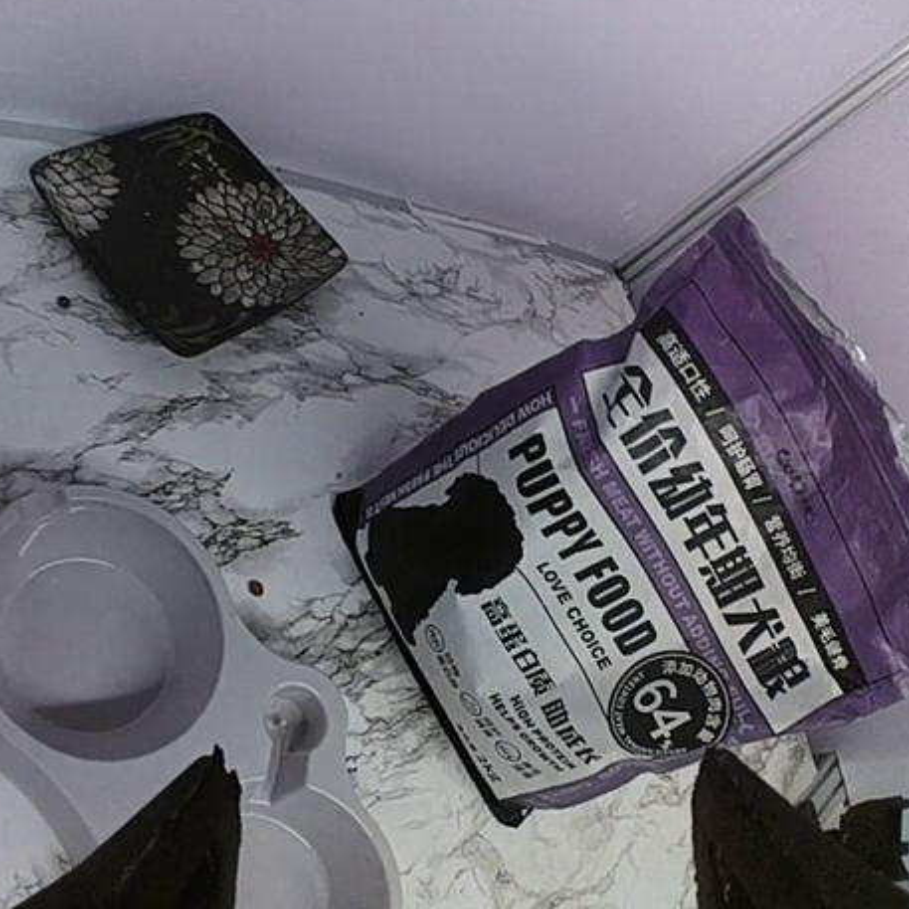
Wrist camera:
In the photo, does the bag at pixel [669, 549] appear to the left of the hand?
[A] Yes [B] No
B
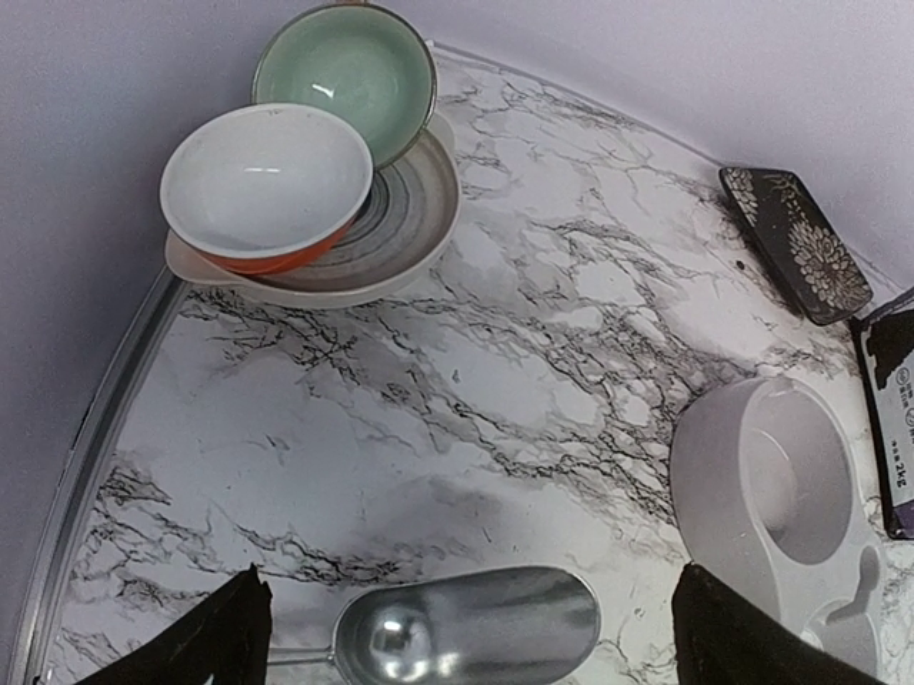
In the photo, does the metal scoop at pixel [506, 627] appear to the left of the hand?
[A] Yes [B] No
B
